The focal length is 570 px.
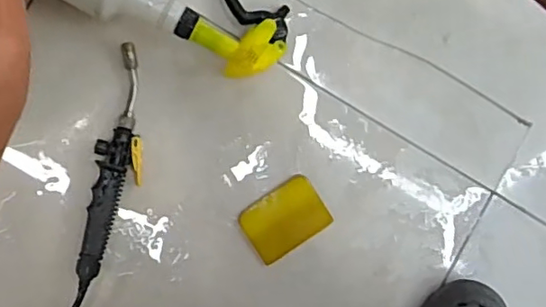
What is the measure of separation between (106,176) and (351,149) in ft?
0.941

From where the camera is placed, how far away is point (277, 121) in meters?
0.682

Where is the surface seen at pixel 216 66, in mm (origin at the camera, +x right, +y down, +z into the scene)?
(-66, -100, 668)

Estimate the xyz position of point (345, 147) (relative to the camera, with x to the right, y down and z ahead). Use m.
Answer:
(0.086, -0.007, 0.687)

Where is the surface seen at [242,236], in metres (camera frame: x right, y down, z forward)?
(-0.036, 0.100, 0.680)

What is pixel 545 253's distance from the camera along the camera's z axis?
2.414 ft

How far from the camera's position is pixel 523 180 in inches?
28.74

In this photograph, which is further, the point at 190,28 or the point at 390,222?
the point at 390,222

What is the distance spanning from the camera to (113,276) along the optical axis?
2.117ft

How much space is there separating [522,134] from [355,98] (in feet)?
0.699

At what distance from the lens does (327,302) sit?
2.272ft

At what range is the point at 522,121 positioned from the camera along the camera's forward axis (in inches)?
28.74

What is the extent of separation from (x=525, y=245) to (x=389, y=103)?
0.251 metres

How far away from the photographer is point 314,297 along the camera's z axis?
69.0cm

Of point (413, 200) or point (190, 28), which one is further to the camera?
point (413, 200)

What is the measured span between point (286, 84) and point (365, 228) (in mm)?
198

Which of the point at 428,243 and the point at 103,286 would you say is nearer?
the point at 103,286

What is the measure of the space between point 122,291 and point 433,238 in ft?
1.260

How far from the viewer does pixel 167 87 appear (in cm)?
66.1

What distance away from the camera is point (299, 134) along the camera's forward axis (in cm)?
68.3

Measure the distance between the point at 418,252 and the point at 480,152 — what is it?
0.486ft
